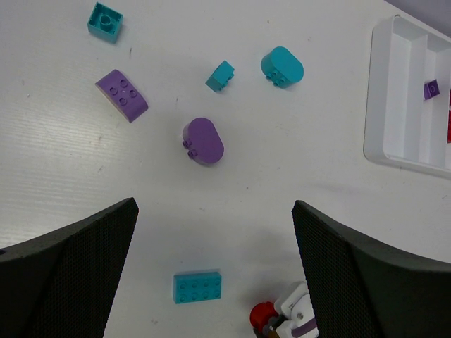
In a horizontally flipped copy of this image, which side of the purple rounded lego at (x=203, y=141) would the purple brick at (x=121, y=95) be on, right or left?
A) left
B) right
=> B
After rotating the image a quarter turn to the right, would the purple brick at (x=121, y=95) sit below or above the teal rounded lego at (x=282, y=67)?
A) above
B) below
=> A
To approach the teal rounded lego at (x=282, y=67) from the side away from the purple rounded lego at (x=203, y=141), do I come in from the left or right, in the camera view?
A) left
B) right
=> B
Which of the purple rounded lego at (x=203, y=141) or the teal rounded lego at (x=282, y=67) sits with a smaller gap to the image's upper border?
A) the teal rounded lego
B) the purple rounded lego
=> A
